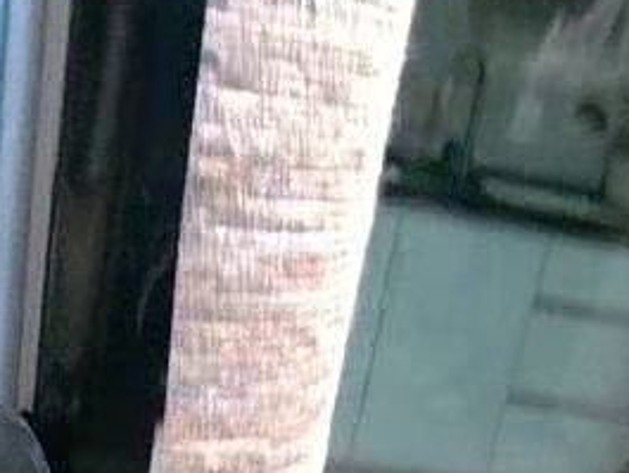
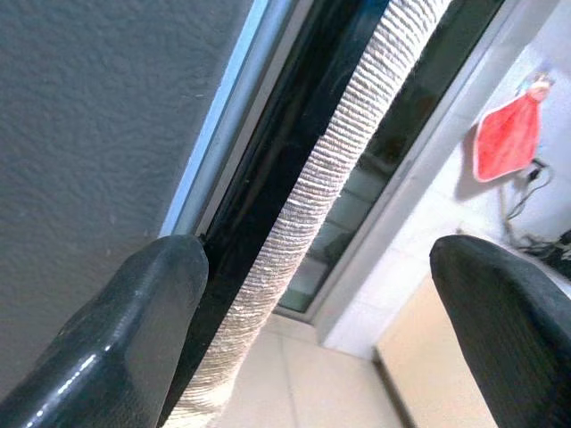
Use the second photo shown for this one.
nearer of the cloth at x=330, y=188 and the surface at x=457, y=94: the cloth at x=330, y=188
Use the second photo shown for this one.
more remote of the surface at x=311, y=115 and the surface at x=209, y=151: the surface at x=209, y=151
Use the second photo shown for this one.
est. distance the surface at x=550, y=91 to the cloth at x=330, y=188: 41 inches
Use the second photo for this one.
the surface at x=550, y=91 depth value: 35 inches
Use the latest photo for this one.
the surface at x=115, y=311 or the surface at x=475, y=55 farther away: the surface at x=475, y=55
